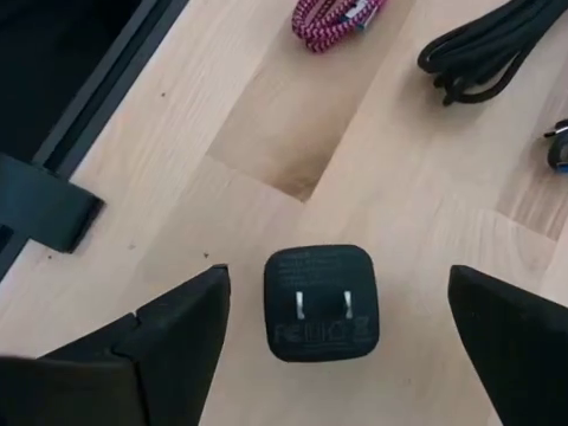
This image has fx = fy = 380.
I want the one farther from the camera, pixel column 239, row 108 or the black cube near column 322, row 302.
=> pixel column 239, row 108
Out of pixel column 270, row 272 and pixel column 231, row 224, which is closer in?
=> pixel column 270, row 272
In the actual world, the black cube near column 322, row 302 is how far from pixel column 270, row 272?
=> 1.6 cm
